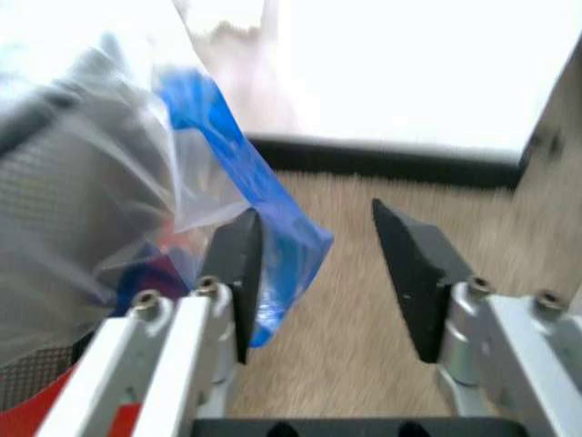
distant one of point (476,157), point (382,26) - point (476,157)
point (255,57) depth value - 40 cm
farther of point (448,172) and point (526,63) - point (448,172)
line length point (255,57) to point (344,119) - 14 cm
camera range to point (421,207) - 45 cm
